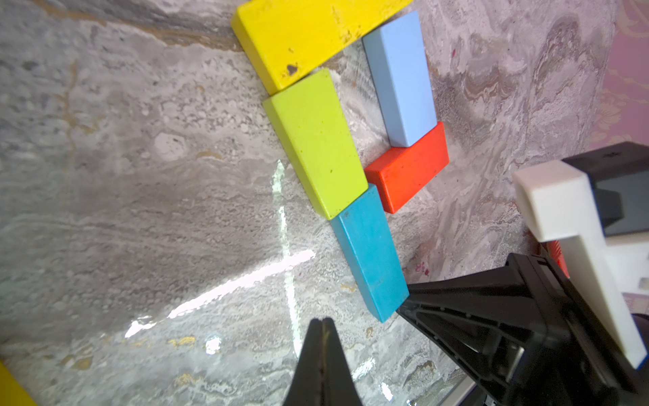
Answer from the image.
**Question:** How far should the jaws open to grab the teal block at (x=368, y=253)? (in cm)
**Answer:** about 3.1 cm

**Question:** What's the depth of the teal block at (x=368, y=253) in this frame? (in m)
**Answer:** about 0.136 m

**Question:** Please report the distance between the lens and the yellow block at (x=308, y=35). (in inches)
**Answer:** about 3.7 in

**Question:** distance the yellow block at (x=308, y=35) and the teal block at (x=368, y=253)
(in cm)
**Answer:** about 10.7 cm

